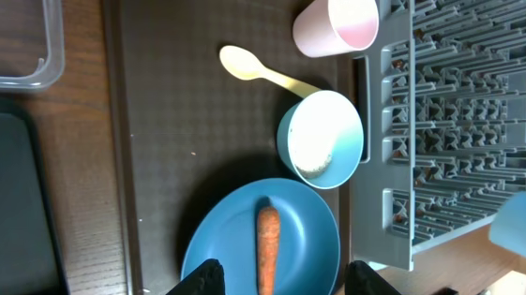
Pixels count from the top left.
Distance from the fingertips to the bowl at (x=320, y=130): 33 cm.
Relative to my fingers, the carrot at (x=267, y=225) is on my left.
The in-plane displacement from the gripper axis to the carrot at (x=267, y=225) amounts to 2 cm to the left and 14 cm down.
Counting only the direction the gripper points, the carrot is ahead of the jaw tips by 22 cm.
